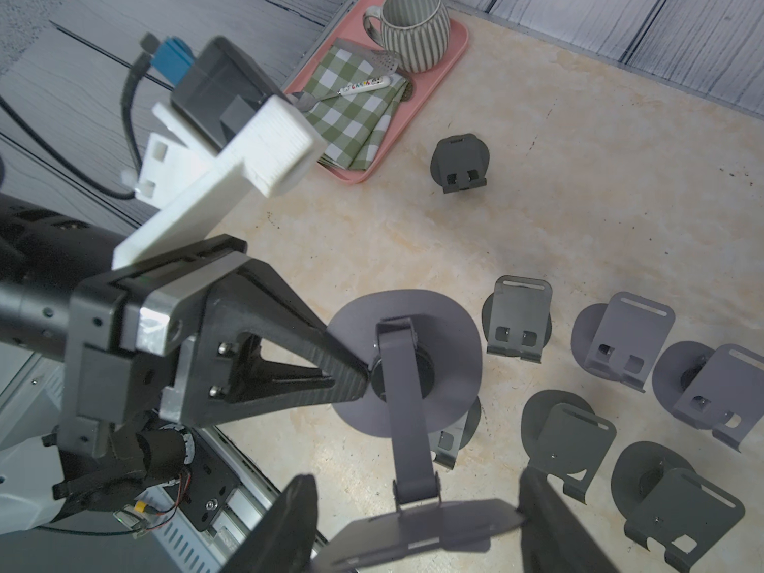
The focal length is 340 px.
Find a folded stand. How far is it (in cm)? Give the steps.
Location: (459, 163)
Endpoints: (454, 136), (465, 189)
Span in the image = √((465 - 454)² + (189 - 136)²) = 54 px
Physical span ≈ 7.9 cm
Distance = focal length × physical span / span in the image = 340 × 7.9 / 54 = 49.7 cm
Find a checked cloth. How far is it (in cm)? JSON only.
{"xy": [355, 100], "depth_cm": 53.0}
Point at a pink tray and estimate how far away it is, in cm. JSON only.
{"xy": [429, 85], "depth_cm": 52.1}
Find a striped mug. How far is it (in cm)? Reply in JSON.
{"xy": [413, 27], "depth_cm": 46.5}
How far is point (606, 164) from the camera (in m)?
0.449
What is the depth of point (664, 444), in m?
0.364
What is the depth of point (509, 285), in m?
0.360
